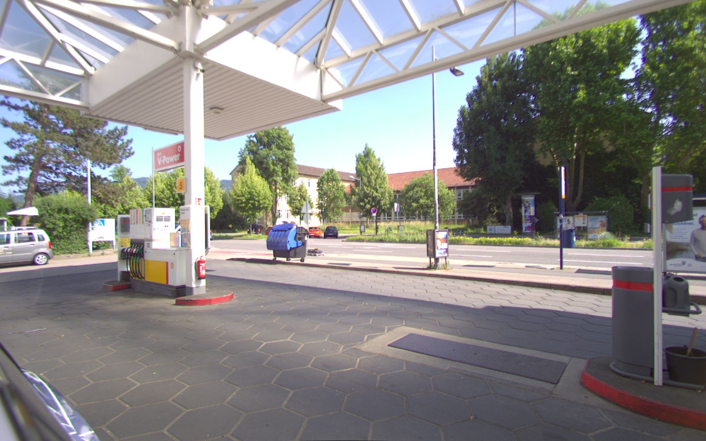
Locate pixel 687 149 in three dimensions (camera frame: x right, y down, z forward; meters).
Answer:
(31.07, -6.22, 33.55)

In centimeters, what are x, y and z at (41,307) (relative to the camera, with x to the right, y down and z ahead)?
(-605, 170, 726)

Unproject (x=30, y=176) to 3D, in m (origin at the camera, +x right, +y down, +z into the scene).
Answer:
(-21.00, -2.77, 24.33)

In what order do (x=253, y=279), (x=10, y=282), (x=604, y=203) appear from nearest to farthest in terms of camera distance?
(x=253, y=279), (x=10, y=282), (x=604, y=203)

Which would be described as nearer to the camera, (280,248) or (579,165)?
(280,248)

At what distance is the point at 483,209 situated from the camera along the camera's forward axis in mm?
45729

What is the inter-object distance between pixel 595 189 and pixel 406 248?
28252mm

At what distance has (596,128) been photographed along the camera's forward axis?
35.4 metres

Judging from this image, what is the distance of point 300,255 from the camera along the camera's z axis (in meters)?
14.3

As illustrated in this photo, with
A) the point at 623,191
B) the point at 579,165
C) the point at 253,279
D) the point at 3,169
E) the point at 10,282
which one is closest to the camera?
the point at 253,279

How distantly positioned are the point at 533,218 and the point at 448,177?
43.1 meters

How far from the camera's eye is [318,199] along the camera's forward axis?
72288 millimetres

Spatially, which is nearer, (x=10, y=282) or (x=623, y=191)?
(x=10, y=282)

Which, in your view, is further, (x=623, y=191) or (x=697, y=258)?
(x=623, y=191)

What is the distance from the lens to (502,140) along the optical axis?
36.8 m

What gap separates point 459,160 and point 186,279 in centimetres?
3786

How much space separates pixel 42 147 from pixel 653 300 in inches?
1354

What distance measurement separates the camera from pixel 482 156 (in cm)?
3781

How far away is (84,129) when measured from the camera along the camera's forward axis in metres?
25.3

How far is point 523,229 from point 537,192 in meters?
4.80

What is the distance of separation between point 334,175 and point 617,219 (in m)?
49.1

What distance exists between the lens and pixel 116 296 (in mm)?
8185

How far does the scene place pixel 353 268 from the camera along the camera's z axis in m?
11.8
